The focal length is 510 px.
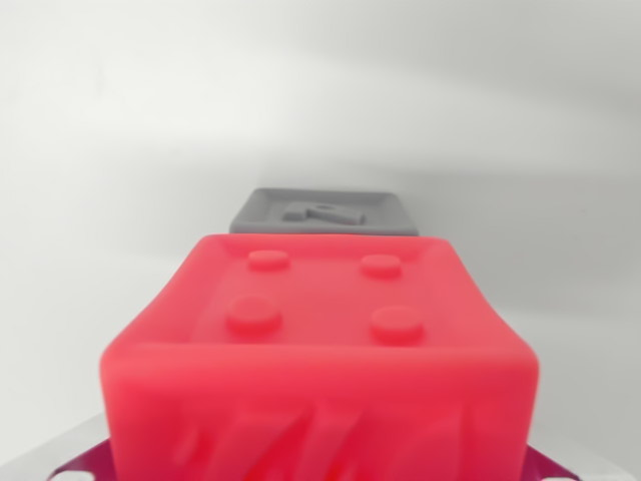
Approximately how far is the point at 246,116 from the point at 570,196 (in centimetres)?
12.3

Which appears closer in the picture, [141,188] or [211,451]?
[211,451]

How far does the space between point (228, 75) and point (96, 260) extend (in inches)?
3.49

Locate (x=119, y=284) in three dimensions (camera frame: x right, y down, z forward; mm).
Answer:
(-83, 17, 203)

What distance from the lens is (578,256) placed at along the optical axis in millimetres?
197

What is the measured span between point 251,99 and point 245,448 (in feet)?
0.453

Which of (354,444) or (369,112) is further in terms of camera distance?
(369,112)

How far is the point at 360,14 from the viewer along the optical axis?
0.173 m

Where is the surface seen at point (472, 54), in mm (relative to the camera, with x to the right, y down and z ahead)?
(50, -65, 177)

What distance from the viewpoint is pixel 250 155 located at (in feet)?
0.615

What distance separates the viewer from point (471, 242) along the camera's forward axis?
19.6 centimetres

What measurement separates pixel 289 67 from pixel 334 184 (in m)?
0.044

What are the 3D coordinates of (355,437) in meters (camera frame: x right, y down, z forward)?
(0.004, 0.026, 0.069)

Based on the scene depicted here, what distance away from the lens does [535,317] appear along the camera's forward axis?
8.04 inches

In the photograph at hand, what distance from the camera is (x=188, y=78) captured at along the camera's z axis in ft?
0.590

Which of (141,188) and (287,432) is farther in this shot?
(141,188)

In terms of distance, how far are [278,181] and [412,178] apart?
50mm

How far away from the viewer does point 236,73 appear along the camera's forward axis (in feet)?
0.588

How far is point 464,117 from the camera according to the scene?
0.599ft

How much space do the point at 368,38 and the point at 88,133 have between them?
10.6 cm

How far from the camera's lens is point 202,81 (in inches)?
7.09
